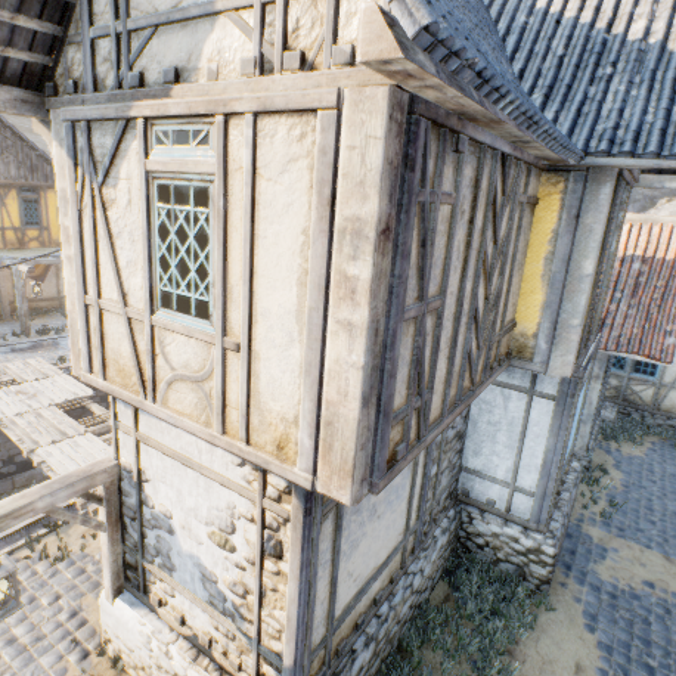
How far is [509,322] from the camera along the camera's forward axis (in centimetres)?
696

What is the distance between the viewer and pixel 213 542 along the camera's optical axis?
517 centimetres

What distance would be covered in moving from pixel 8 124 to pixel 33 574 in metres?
18.8

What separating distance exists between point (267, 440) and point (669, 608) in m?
8.34

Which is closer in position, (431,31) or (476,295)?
(431,31)

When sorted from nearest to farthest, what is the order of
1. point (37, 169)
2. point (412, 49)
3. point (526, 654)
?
point (412, 49) < point (526, 654) < point (37, 169)

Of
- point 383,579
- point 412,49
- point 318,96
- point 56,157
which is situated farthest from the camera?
point 383,579

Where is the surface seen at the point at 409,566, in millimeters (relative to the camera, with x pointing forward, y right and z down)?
(7239, 1079, 3454)

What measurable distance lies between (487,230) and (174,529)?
4871mm

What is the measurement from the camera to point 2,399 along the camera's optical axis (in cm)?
1313

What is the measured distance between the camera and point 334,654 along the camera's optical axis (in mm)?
5587

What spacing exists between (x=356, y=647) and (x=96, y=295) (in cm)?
520

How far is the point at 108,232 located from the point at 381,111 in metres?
3.17

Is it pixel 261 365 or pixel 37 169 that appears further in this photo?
pixel 37 169

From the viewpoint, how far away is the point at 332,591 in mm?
5079

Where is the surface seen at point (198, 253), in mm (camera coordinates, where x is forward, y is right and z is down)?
(4102, -1225, -744)

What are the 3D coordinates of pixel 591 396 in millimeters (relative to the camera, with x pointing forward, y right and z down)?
(11908, 6291, 1446)

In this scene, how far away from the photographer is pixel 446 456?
7.86 meters

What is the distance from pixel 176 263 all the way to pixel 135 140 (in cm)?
118

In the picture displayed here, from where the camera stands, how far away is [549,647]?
730 centimetres

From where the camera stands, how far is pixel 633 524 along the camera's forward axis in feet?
33.9

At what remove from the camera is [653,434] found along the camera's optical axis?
1460 centimetres
